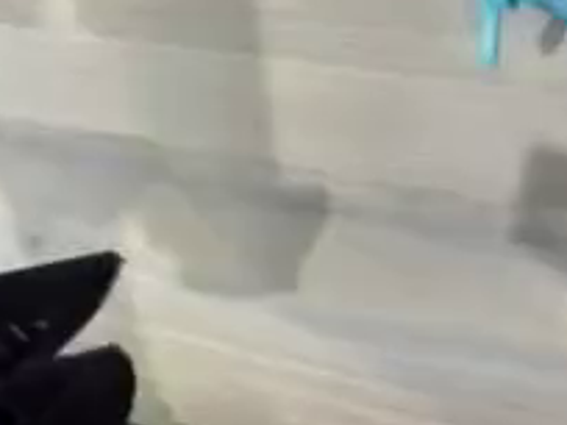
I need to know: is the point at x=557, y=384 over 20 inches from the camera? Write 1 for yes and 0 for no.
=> 0
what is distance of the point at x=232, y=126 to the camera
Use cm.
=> About 46.0 centimetres
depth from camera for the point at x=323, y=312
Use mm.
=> About 457 millimetres
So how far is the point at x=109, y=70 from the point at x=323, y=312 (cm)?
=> About 15.1 centimetres
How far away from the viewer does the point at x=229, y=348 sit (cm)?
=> About 48.7 centimetres
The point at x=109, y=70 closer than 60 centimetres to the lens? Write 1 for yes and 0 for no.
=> 1
